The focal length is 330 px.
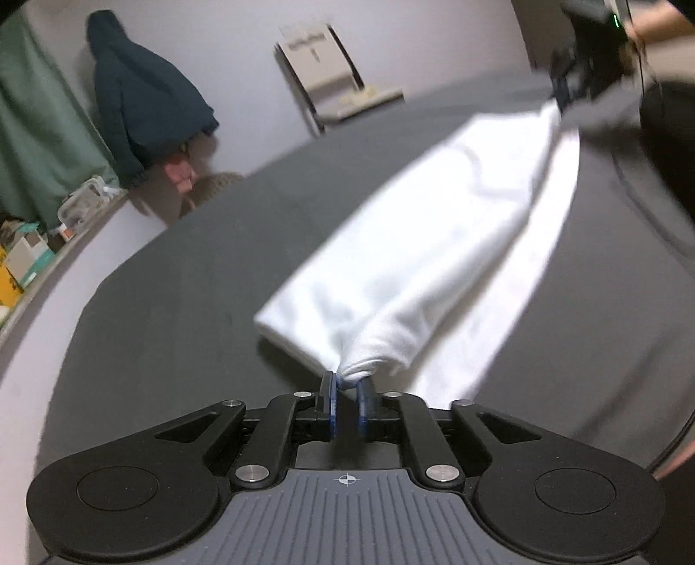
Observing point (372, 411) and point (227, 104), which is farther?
point (227, 104)

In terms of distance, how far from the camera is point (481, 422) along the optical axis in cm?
7.9

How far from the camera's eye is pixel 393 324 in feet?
0.503

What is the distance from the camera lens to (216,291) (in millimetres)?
340

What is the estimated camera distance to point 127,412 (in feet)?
0.828

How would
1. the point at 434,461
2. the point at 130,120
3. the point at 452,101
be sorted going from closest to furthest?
the point at 434,461, the point at 452,101, the point at 130,120

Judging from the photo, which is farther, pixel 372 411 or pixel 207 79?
pixel 207 79

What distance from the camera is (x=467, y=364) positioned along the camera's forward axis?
0.161 metres

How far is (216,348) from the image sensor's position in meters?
0.267

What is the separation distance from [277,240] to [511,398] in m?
0.302

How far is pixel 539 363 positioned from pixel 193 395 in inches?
9.61

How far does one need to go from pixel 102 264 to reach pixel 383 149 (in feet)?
3.229

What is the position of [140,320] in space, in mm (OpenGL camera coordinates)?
(-271, -21, -373)

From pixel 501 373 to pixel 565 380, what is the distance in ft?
0.118

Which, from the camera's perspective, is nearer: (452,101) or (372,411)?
(372,411)

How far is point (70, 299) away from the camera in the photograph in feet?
2.110

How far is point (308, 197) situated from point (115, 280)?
479 mm

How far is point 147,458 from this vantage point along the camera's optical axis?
6.0 cm

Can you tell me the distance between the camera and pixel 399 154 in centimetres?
42.8

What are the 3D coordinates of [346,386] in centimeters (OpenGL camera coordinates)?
(0.1, -3.4, -13.5)

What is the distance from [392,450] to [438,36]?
2.584 m

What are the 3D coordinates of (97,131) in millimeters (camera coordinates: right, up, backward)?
(-1162, 815, -1031)

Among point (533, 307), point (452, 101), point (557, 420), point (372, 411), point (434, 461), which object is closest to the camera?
point (434, 461)
